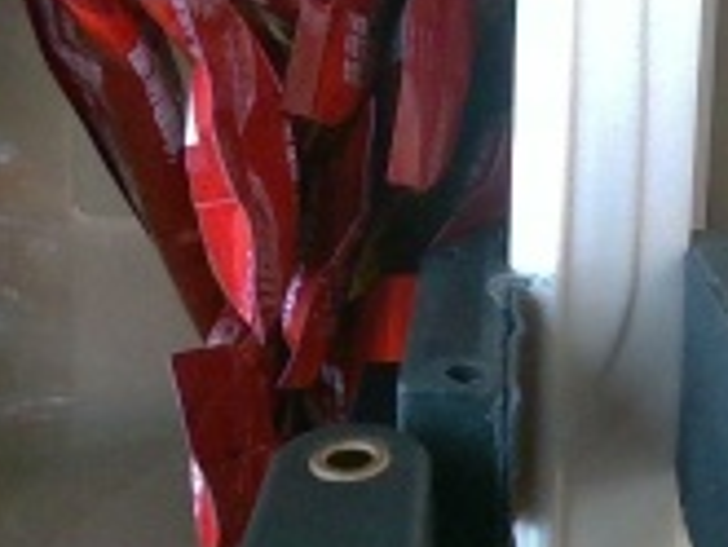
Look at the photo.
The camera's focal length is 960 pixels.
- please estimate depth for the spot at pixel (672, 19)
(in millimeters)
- 89 mm
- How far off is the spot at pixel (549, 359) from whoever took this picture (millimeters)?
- 90 mm
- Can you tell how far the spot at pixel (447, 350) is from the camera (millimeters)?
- 82 mm
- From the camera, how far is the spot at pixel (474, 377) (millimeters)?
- 79 mm
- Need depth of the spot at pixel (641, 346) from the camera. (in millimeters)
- 92 mm
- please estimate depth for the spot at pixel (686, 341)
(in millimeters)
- 92 mm
